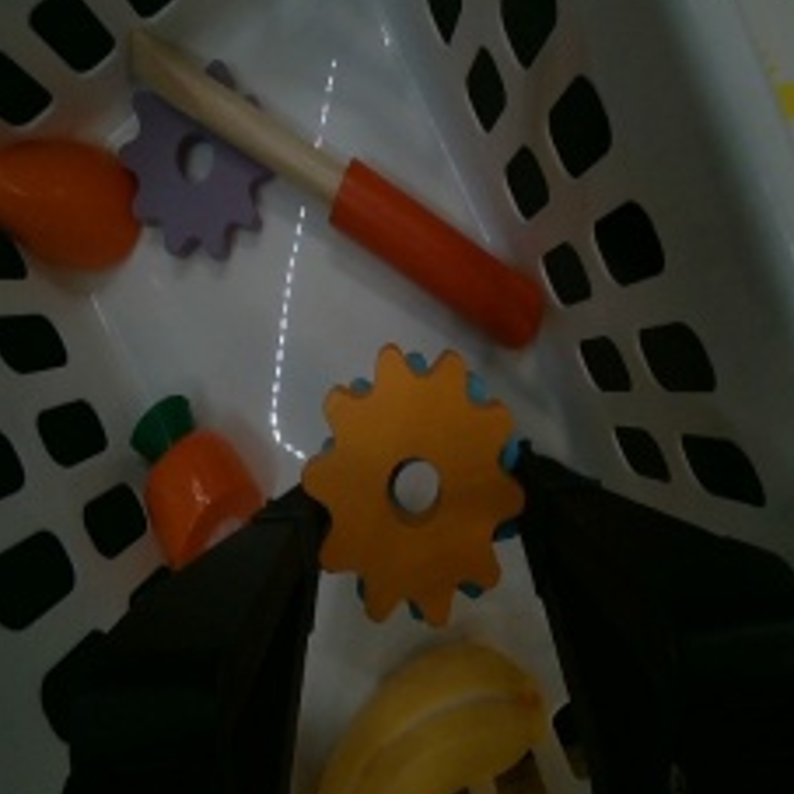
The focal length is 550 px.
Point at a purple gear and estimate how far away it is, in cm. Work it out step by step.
Pixel: (197, 190)
Edges: (125, 149), (247, 229)
Apparent size = √((247 - 125)² + (229 - 149)²) = 146 px
Physical size ≈ 5.1 cm
Distance from the camera = focal length × physical size / apparent size = 550 × 5.1 / 146 = 19.2 cm
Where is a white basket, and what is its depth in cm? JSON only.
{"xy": [708, 372], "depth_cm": 14.1}
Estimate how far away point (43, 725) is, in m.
0.136
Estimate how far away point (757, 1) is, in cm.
19.3
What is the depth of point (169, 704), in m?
0.069
